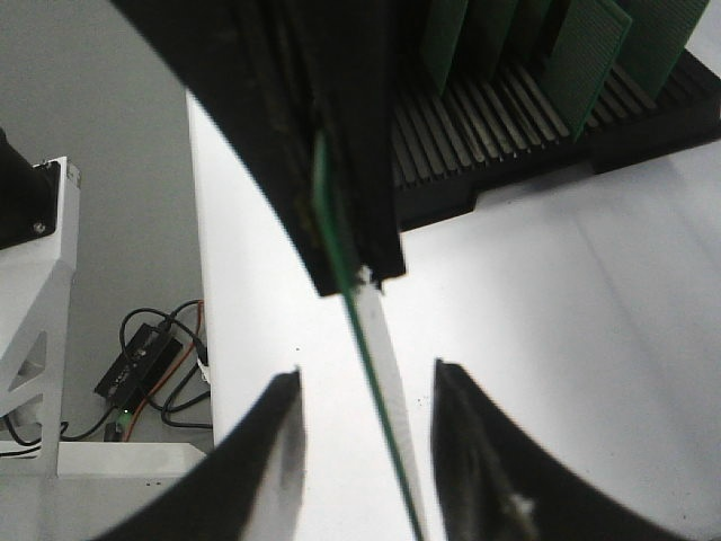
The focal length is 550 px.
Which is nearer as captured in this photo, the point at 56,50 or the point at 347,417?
the point at 347,417

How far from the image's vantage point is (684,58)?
372 mm

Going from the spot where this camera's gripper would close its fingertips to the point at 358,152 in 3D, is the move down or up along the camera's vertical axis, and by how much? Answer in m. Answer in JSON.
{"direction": "up", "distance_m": 0.049}

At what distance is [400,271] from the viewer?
102mm

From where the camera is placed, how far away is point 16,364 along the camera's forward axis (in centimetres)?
40.0

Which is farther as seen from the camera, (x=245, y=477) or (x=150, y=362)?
(x=150, y=362)

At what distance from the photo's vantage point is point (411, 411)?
0.32 meters

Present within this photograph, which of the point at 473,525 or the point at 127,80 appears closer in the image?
the point at 473,525

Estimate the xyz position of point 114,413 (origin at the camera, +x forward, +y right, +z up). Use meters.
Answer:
(1.217, -0.528, -0.338)

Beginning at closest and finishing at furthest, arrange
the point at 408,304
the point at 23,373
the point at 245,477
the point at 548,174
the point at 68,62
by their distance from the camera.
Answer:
the point at 245,477 < the point at 408,304 < the point at 548,174 < the point at 23,373 < the point at 68,62

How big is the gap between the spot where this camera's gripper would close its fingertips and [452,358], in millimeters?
223

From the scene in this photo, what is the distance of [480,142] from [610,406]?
0.18 m

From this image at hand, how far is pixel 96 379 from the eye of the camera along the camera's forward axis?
1.26 metres

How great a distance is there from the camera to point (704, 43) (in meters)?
0.42

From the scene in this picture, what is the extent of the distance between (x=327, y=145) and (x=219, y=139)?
39.8cm

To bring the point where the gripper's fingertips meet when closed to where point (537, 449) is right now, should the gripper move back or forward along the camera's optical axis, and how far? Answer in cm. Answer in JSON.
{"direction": "back", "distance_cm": 3.6}

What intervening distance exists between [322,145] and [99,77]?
6.675 ft

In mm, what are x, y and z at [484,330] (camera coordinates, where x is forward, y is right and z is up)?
(336, 77, -44)

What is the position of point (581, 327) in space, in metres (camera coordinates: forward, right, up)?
(0.326, 0.131, -0.041)

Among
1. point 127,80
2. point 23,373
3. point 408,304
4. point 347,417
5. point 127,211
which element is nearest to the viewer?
point 347,417

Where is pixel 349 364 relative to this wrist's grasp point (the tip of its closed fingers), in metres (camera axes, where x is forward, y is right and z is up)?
(0.224, -0.008, -0.034)

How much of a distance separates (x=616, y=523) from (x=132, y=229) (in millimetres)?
1553

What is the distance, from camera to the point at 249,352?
35.8 cm

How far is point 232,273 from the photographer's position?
393 millimetres

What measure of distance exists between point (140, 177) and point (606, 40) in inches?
57.82

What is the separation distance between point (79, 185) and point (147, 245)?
38.87 inches

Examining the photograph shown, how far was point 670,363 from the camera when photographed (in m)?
0.31
